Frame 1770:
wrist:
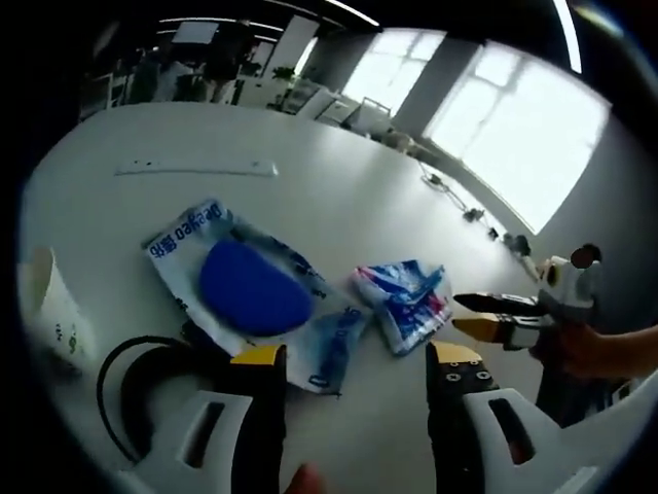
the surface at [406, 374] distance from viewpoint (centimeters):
18.9
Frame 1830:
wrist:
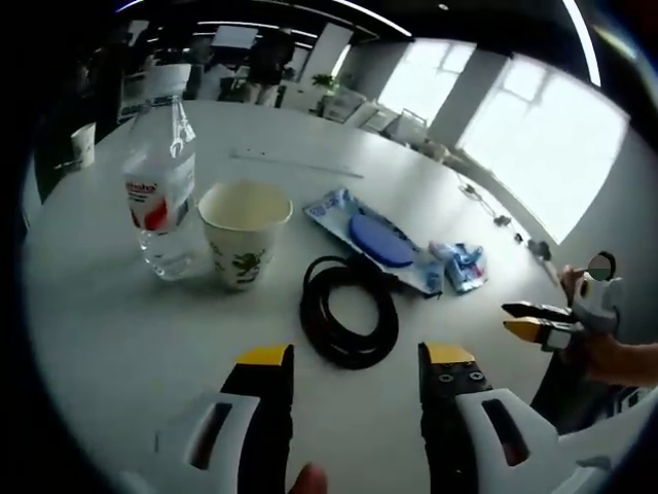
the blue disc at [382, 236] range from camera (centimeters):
31.8
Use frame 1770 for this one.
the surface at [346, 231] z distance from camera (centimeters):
31.7
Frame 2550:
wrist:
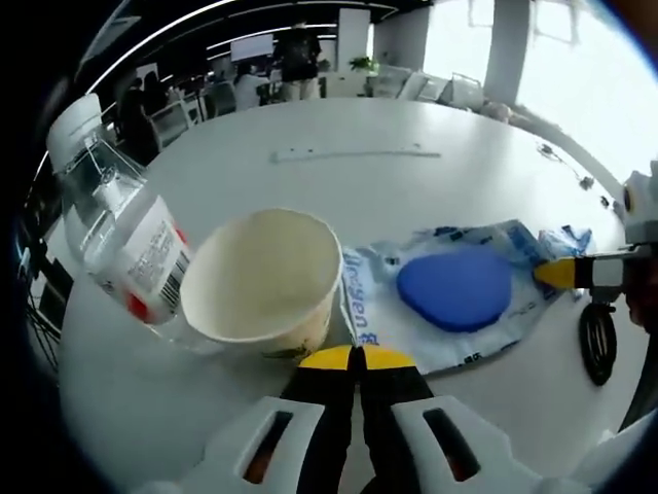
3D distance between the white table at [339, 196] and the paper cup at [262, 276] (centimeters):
15.8
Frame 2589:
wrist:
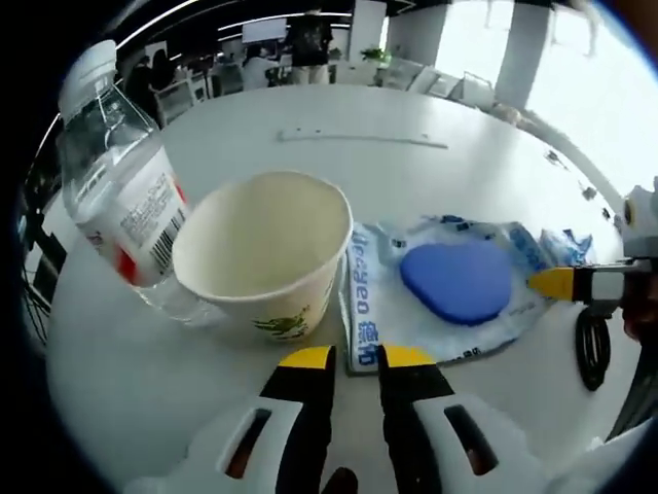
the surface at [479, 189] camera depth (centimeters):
26.1
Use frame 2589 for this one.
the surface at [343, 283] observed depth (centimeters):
15.1
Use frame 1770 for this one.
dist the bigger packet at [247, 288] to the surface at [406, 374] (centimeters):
17.0
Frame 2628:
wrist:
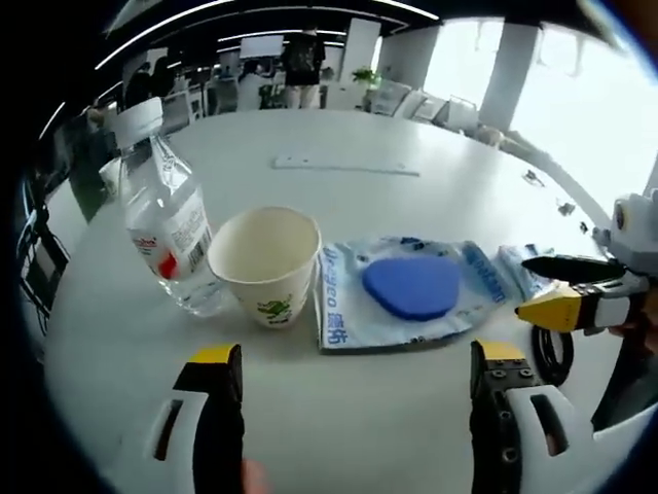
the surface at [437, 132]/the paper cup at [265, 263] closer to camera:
paper cup at [265, 263]
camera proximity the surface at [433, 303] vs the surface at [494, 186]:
surface at [433, 303]
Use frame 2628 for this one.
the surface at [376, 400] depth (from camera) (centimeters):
14.2
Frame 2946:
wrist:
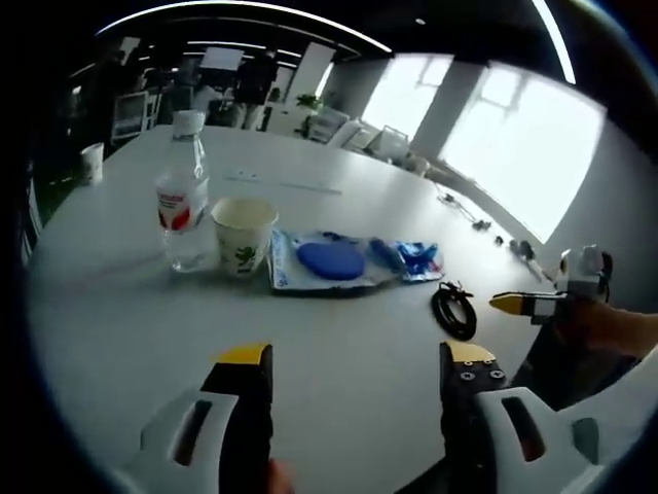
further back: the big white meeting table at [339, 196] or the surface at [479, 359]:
big white meeting table at [339, 196]
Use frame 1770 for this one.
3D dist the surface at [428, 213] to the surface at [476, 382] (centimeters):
53.7
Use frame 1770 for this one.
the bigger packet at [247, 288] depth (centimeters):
16.7
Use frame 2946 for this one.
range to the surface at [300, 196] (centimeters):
46.3
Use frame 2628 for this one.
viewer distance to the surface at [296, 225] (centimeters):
15.6
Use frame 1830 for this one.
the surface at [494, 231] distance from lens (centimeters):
71.4
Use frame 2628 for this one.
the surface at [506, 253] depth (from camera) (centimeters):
26.0
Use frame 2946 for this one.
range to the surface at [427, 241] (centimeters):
54.5
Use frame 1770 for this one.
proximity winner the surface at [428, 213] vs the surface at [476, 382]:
surface at [476, 382]
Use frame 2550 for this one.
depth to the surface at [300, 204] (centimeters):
24.1
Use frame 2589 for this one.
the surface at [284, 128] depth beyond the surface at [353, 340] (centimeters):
20.9
